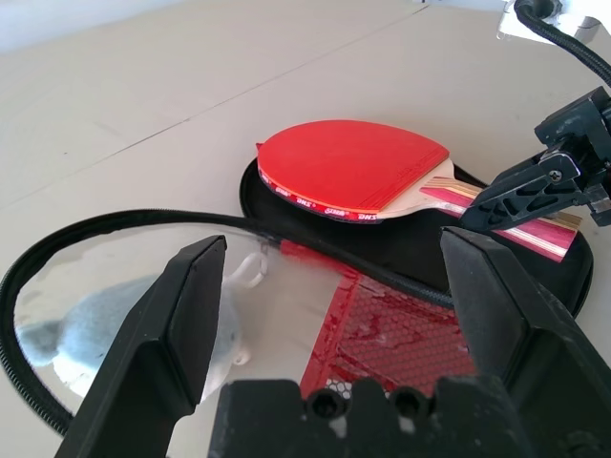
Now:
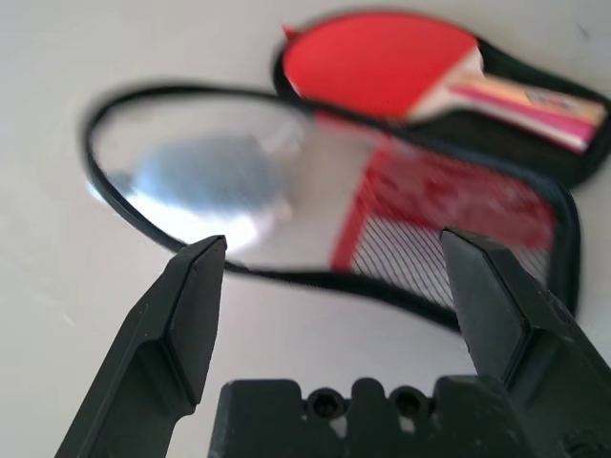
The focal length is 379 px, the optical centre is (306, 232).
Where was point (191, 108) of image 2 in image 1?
[154, 230]
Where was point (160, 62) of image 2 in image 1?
[131, 180]
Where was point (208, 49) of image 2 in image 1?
[180, 167]
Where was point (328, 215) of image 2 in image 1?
[289, 361]
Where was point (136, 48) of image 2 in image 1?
[108, 164]
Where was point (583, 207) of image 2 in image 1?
hidden
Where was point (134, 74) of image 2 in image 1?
[102, 192]
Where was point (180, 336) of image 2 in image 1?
on the gripper
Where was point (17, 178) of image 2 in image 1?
out of view
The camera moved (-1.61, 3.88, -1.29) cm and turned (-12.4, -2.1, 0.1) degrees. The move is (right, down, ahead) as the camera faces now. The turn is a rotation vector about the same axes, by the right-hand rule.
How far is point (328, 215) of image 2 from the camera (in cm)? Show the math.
Match in image 1: (289, 361)
Lens distortion: small
With the camera's turn undone = (289, 361) rotated by (12.4, 2.1, -0.1) degrees = (304, 274)
Parallax in y = 274 - 215 = 59 px
Pixels from centre = 274 - 232 = 42 px
Depth = (focal length * move down - pixels from centre * move ahead) / parallax = (379 * 3.88 - 42 * (-1.29)) / 59 = (1470.52 - (-54.18)) / 59 = 1524.7 / 59 = 25.8 cm
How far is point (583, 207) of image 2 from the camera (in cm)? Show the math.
Match in image 1: hidden, so can't triangulate
Depth by eye ≈ 24.2 cm
